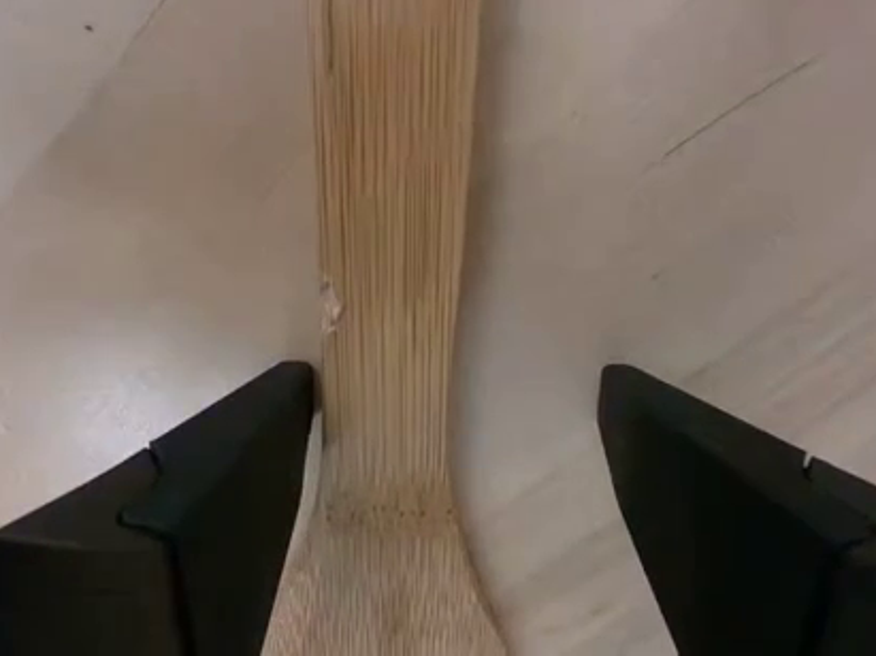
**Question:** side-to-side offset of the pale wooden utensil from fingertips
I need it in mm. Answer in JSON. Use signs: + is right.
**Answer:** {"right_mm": -12}

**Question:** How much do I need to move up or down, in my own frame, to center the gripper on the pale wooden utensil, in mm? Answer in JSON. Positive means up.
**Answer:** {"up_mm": -36}

